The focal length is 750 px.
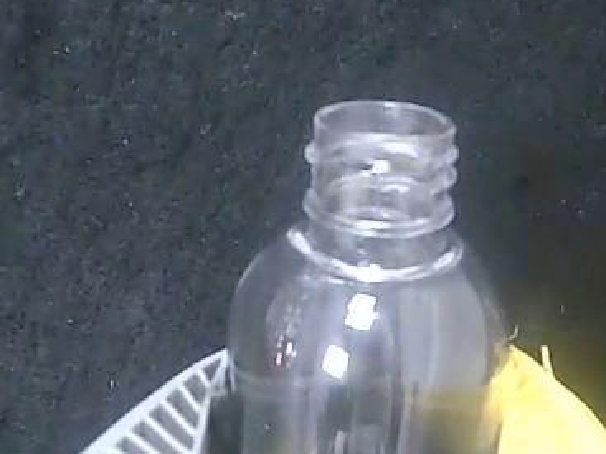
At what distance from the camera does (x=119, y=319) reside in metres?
0.171

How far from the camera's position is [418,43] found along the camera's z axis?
181 mm

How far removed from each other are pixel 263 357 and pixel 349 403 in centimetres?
1.4

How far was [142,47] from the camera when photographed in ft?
0.592

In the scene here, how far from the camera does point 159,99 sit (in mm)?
179

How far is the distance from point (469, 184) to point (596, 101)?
0.037 metres

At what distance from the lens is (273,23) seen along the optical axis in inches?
7.14

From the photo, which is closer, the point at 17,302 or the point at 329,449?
the point at 329,449

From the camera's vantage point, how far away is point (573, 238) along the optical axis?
0.174m

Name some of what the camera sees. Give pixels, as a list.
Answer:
- clear plastic bottle (378, 213)

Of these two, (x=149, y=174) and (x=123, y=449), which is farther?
(x=149, y=174)

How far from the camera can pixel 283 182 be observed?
0.577 feet

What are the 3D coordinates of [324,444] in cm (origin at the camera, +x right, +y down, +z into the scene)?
(0.3, 3.0, 10.1)

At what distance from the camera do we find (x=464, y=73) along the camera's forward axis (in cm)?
17.9

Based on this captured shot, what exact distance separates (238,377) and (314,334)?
0.015 metres

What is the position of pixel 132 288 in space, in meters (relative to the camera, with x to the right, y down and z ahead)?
(-0.038, 0.014, 0.172)

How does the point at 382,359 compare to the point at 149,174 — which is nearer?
the point at 382,359
